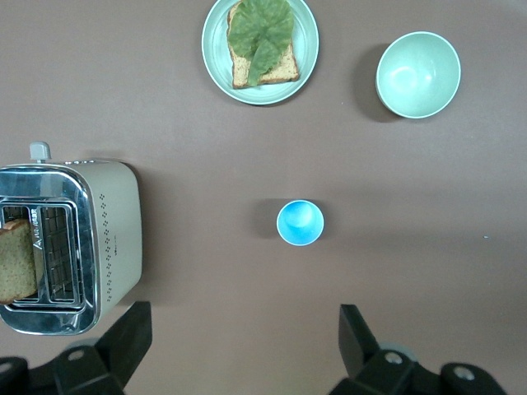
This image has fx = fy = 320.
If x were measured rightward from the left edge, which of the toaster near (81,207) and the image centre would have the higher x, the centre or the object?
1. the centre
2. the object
1
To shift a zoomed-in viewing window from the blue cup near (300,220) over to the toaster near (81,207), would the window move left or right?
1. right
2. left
2
